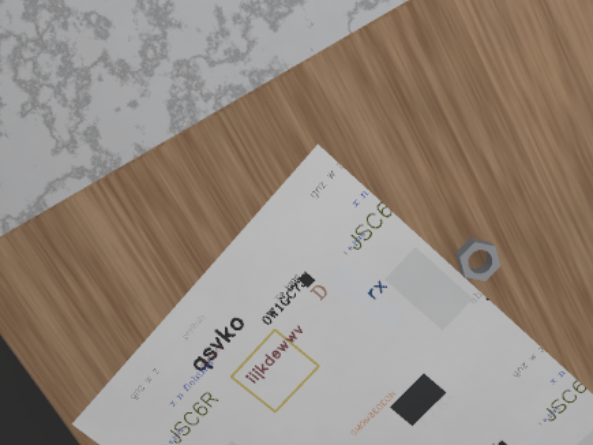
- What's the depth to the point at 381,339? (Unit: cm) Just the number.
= 33.9
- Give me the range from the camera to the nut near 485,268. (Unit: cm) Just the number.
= 32.5
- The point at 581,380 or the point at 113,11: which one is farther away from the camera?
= point at 113,11
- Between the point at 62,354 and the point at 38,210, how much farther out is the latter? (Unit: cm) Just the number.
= 85.8
